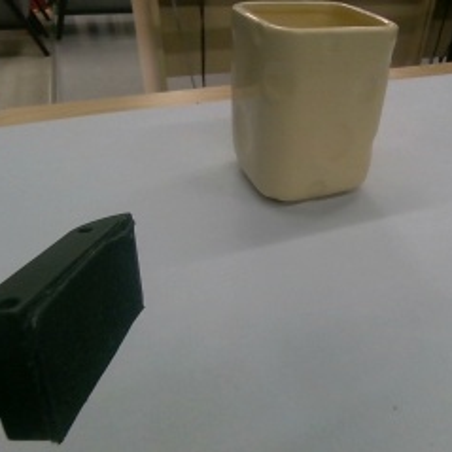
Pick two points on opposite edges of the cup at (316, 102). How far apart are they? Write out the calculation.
Actual size ~ 9.5 cm
Edges: (233, 102), (382, 102)
Size in pixels = 382 - 233 = 149 px
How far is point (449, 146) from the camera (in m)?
0.364
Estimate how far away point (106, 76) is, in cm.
251.8
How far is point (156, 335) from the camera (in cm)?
18.7
